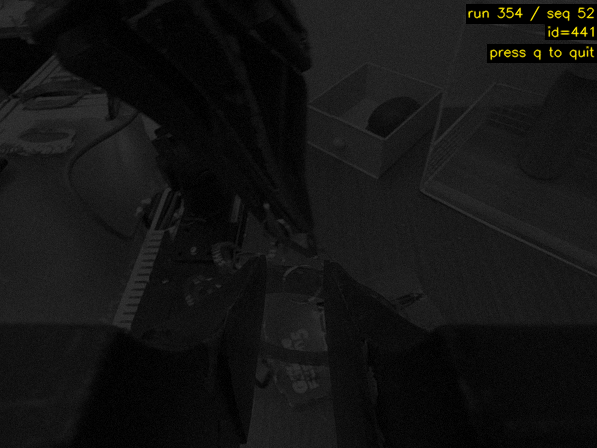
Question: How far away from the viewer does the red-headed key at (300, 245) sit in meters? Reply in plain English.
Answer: The scene depth at the red-headed key at (300, 245) is 0.187 m.

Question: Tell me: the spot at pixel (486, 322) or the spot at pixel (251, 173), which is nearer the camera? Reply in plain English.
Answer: The nearer to the camera, of the spot at pixel (486, 322) and the spot at pixel (251, 173), is the spot at pixel (251, 173).

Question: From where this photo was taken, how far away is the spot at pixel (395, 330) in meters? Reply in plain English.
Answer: From the viewpoint of this photo, the spot at pixel (395, 330) is 0.076 m away.

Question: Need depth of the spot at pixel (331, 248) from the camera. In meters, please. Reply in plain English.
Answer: The depth of the spot at pixel (331, 248) is 0.475 m.

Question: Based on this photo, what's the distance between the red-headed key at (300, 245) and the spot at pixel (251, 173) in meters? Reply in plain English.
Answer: A straight line from the red-headed key at (300, 245) to the spot at pixel (251, 173) would be 0.048 m long.

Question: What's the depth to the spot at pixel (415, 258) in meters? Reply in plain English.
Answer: The z-distance from the camera to the spot at pixel (415, 258) is 0.455 m.

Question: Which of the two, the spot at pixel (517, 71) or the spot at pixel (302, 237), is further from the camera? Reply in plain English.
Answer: Between the spot at pixel (517, 71) and the spot at pixel (302, 237), the more distant from the lens is the spot at pixel (517, 71).

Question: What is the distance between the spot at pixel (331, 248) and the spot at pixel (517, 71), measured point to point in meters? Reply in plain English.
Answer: The distance of the spot at pixel (331, 248) from the spot at pixel (517, 71) is about 0.490 m.

